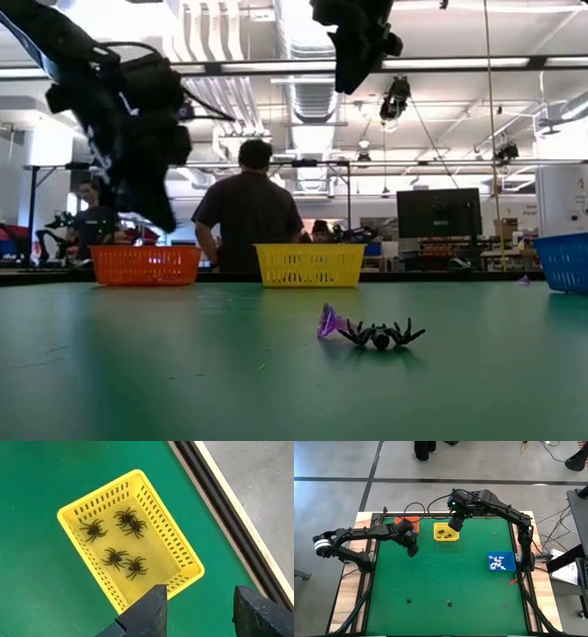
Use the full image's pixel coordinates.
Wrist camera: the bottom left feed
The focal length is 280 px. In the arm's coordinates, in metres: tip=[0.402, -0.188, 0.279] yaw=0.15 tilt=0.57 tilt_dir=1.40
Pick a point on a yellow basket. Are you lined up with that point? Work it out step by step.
Yellow basket: pixel (132, 541)
Spot straight below the gripper: (147, 604)
Error right in the picture ~ -0.023 m
Error up in the picture ~ 0.083 m
Picture right, in the arm's axes = (cos(yaw), sin(yaw)) = (cos(0.15), sin(0.15)) = (0.989, 0.149)
Picture up, in the arm's axes = (-sin(yaw), cos(yaw)) = (-0.149, 0.989)
Move = error right * picture right + error up * picture up = -0.023 * (0.989, 0.149) + 0.083 * (-0.149, 0.989) = (-0.035, 0.079) m
Target = tip + move = (0.402, -0.188) + (-0.035, 0.079) = (0.367, -0.109) m
Length of the move = sqrt((-0.035)**2 + 0.079**2) = 0.086 m
Lined up (within 0.02 m)? 0.086 >= 0.02, so no
